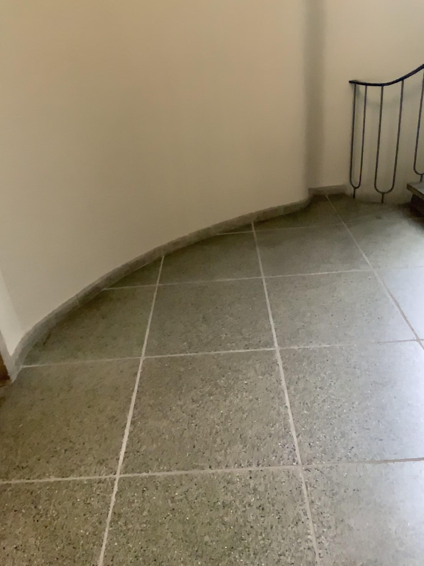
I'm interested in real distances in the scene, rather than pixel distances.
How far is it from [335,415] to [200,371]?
2.12 feet

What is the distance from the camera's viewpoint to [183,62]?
3.00 m

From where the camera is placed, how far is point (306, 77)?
3643 millimetres

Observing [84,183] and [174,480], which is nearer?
[174,480]

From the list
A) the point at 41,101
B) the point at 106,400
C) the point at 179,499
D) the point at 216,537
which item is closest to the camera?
the point at 216,537

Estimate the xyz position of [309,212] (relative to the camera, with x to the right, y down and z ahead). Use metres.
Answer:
(0.80, -0.53, 3.85)

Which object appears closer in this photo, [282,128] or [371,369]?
[371,369]

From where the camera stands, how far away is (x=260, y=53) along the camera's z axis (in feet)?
10.6

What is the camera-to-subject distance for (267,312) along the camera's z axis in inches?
103

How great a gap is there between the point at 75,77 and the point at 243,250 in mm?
1529

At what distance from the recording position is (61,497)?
1688mm

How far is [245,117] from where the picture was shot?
3.39m

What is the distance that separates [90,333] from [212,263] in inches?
39.1

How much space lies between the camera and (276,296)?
276 cm

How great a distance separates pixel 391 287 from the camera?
8.93 ft

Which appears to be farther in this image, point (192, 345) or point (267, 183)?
point (267, 183)

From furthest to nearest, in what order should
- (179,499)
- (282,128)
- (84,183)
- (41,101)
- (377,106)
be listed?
(377,106), (282,128), (84,183), (41,101), (179,499)

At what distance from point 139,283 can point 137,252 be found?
0.92 feet

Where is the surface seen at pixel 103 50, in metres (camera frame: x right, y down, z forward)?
(-0.60, -1.25, 2.62)

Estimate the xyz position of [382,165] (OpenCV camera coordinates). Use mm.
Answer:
(1381, -896, 3816)

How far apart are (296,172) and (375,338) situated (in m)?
1.84

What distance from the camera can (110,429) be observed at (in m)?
1.95

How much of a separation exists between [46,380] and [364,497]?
150 centimetres
